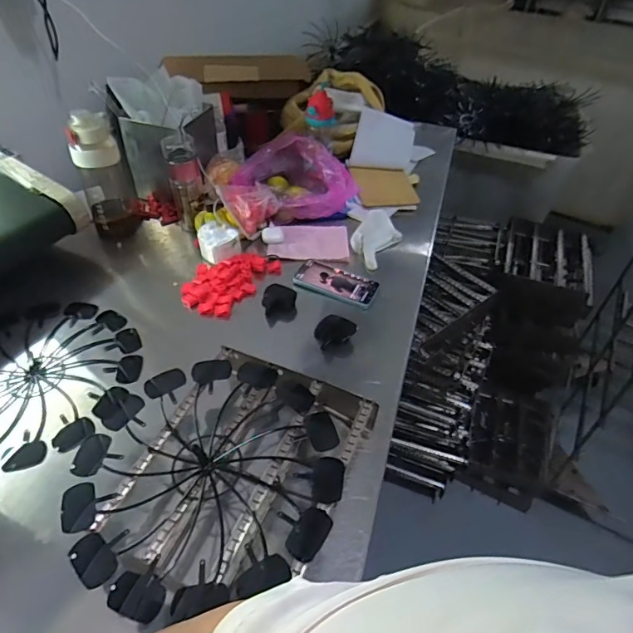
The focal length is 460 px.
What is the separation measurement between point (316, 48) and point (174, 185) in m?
1.14

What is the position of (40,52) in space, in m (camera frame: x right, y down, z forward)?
(-0.599, -0.572, 1.006)

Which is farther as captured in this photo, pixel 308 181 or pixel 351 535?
pixel 308 181

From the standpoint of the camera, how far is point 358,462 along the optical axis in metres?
0.70

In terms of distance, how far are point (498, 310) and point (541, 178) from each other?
454 mm

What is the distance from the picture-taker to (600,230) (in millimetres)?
2302

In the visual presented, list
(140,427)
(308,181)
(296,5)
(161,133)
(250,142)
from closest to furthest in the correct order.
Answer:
(140,427) → (161,133) → (308,181) → (250,142) → (296,5)

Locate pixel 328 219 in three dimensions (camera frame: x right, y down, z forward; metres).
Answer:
(0.028, -0.226, 1.082)

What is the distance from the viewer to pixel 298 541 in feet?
1.71

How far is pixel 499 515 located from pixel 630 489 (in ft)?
1.29

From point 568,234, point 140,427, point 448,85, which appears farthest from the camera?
point 448,85

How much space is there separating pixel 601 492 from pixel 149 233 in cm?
146.4

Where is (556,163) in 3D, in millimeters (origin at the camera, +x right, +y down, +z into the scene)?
(758, -483, 1463)

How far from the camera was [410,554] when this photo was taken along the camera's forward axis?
139.1 centimetres

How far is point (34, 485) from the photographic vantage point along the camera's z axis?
2.062ft

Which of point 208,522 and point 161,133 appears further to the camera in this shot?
point 161,133

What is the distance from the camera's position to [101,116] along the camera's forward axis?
0.87 meters

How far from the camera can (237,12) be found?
224.0cm

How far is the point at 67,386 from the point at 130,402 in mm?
105

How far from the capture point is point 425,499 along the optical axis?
1447 millimetres

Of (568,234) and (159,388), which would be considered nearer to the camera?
(159,388)

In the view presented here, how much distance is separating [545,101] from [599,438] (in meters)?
1.14

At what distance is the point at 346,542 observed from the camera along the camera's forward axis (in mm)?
615
